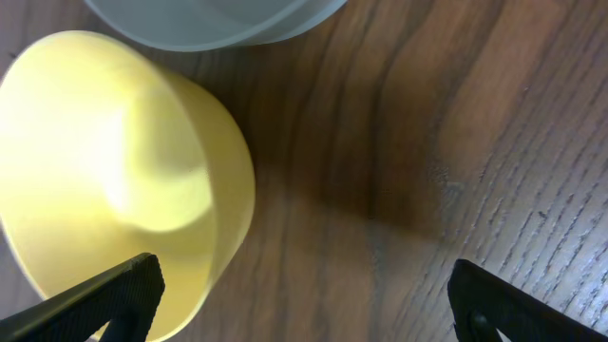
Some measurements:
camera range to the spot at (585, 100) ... 93 millimeters
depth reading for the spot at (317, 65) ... 121 millimeters
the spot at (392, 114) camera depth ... 114 millimeters
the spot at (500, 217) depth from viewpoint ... 106 millimeters
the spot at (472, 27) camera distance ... 100 millimeters
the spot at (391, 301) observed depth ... 126 millimeters
